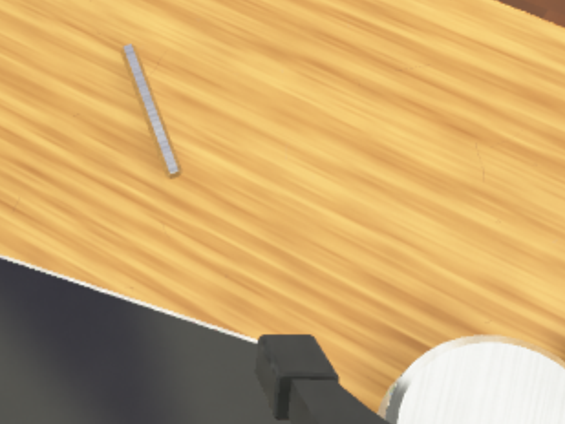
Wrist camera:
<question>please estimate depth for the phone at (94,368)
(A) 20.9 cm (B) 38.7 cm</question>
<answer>(B) 38.7 cm</answer>
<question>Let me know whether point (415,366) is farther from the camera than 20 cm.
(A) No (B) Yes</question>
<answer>(B) Yes</answer>
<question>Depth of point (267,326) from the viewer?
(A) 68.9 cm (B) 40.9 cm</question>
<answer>(B) 40.9 cm</answer>
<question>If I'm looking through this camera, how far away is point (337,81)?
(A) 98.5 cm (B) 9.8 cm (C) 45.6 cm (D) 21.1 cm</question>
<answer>(C) 45.6 cm</answer>
